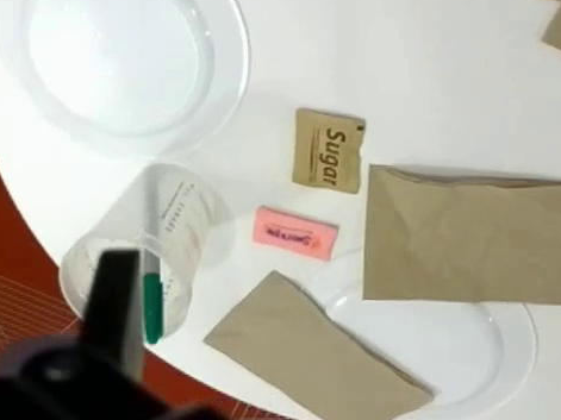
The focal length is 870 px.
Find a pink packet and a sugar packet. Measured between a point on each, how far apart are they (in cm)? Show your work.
Pink packet: pixel (294, 232), depth ≈ 66.8 cm
Sugar packet: pixel (329, 150), depth ≈ 61.9 cm
Offset in the image plane ≈ 6.4 cm
Depth offset = 66.8 - 61.9 = 4.9 cm
Straight-line distance = sqrt(offset in the image plane^2 + depth offset^2) = sqrt(6.4^2 + 4.9^2) = 8.1 cm
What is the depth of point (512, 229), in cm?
61.5
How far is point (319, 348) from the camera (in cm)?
72.6
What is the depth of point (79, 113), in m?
0.659
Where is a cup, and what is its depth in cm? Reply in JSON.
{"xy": [184, 219], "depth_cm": 65.5}
